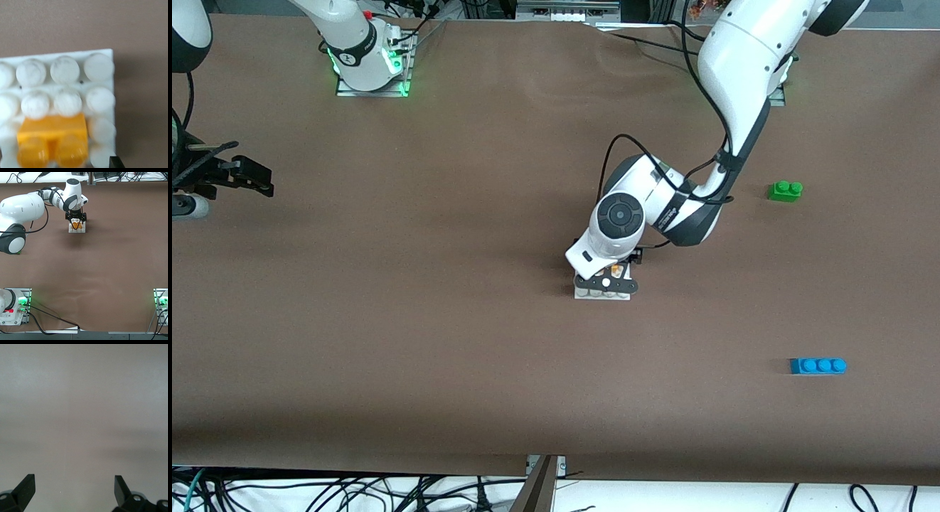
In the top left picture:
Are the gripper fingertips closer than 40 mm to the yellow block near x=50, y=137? yes
